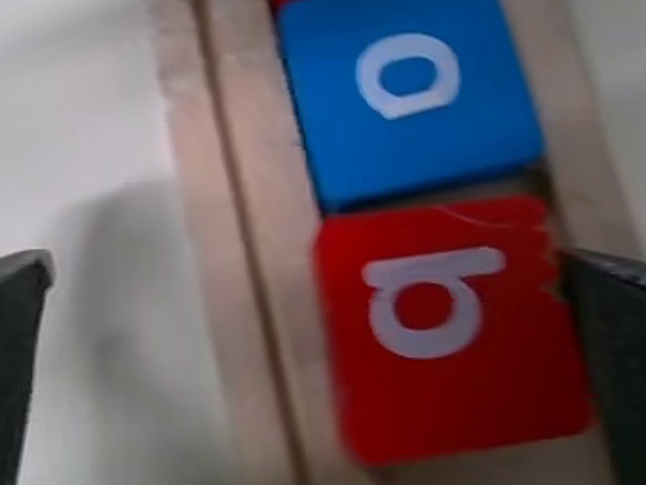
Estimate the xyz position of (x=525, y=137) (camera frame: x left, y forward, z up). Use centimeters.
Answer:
(-2.6, 10.2, 1.4)

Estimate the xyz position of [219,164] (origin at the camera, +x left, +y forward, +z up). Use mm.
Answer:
(16, 112, 12)

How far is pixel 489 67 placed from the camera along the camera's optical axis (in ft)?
0.340

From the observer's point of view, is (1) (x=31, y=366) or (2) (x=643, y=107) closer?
(1) (x=31, y=366)

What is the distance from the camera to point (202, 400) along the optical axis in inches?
4.25

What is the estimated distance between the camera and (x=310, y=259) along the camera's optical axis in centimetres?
10.9

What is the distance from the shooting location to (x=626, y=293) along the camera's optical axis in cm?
8.8

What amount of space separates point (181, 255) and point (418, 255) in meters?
0.037

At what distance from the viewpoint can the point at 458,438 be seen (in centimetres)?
9.9

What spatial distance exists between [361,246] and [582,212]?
3.8 centimetres

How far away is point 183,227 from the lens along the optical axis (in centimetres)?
11.3

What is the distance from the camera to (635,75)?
4.75 inches

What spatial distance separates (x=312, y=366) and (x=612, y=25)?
0.239 ft

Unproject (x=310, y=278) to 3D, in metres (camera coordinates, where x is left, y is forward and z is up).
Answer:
(0.002, 0.108, -0.005)

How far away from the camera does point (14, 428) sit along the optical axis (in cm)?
8.3

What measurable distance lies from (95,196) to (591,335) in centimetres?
7.3

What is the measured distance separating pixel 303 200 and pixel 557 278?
36 millimetres

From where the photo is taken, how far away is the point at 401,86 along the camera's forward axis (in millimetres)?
103

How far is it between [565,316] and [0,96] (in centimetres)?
9.2
